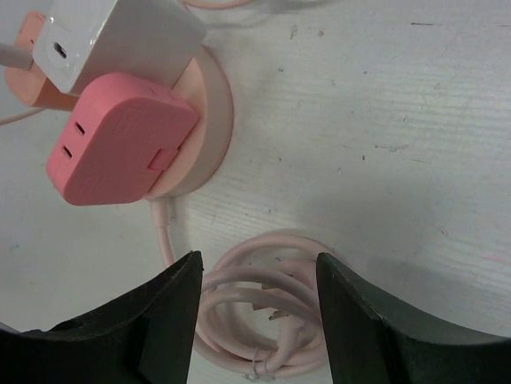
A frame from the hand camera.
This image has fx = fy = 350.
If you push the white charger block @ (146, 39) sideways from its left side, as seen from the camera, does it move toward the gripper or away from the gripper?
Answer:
Toward the gripper
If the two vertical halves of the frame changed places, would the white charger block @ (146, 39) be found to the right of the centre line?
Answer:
Yes
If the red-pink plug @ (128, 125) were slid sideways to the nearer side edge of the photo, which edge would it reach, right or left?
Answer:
Left
